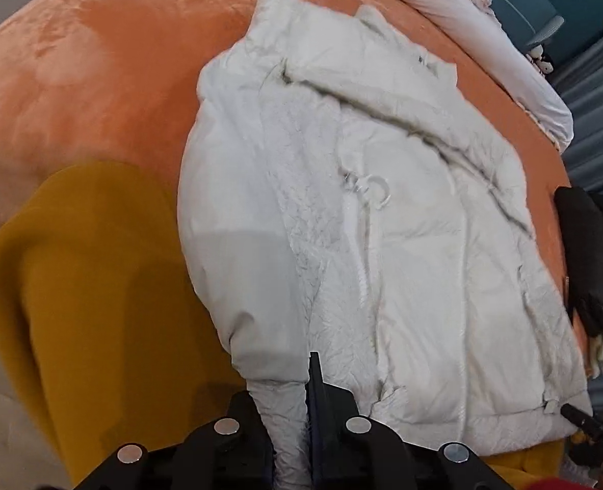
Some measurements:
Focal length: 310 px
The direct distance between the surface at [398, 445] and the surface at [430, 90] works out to forty-five centimetres.
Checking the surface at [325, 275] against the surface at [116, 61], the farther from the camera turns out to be the surface at [116, 61].
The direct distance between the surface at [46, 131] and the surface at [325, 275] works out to twenty-six centimetres.
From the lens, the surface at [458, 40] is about eighty-five centimetres away.
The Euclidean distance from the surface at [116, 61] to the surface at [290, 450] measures thirty-five centimetres.
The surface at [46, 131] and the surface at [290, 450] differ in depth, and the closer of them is the surface at [290, 450].
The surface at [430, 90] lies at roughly thirty-nine centimetres from the camera.
